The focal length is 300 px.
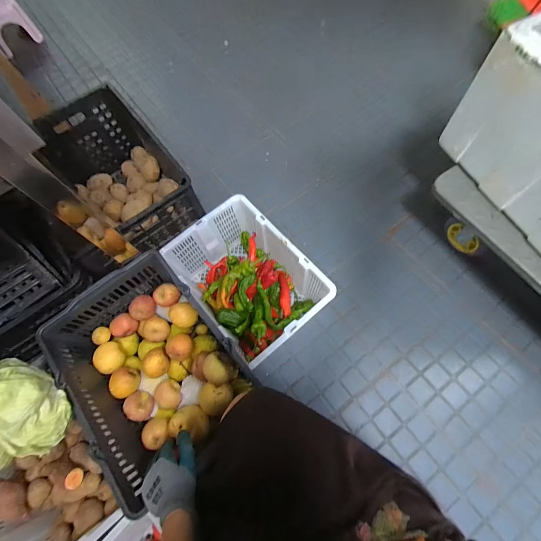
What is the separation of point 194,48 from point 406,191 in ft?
4.01

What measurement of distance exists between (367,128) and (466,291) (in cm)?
70.4

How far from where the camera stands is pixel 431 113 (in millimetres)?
1118

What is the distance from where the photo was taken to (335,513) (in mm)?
395

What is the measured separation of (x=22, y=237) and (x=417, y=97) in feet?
4.68

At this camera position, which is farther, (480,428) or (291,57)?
(291,57)

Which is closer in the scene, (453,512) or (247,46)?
(453,512)

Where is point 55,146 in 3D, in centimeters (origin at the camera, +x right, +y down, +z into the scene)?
(-67.0, -38.6, 92.1)

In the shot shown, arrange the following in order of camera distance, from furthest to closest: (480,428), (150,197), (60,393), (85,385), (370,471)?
(150,197)
(480,428)
(85,385)
(60,393)
(370,471)

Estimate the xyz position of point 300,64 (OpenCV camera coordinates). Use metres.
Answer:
(0.135, -0.935, 1.345)

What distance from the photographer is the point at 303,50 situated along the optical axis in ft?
4.52

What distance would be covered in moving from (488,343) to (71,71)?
1.95 meters

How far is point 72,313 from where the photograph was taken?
0.68 meters

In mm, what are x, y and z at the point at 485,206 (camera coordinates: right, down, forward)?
(553, -166, 760)

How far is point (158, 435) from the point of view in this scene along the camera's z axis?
0.65 metres

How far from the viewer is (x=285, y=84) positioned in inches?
52.19

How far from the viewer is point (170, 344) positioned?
2.374 feet

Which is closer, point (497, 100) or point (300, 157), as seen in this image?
point (497, 100)

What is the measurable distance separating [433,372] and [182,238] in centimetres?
77.3

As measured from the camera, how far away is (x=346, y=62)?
139.5 centimetres

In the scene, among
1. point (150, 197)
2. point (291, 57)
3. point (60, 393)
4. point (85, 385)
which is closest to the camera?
point (60, 393)

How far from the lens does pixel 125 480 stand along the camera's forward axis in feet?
1.81

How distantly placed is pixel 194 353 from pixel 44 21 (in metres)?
1.81
